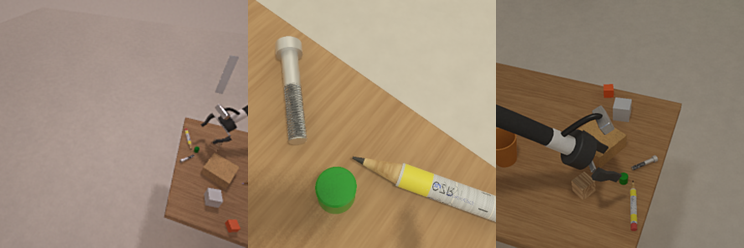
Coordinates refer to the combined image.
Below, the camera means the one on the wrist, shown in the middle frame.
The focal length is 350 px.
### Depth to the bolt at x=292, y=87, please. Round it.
23 cm

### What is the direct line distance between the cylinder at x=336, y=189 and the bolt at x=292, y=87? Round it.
8 cm

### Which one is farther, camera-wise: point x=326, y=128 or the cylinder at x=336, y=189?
point x=326, y=128

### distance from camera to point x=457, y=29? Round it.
121 cm

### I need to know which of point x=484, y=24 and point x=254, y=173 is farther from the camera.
point x=484, y=24

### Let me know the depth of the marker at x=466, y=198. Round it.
21 cm

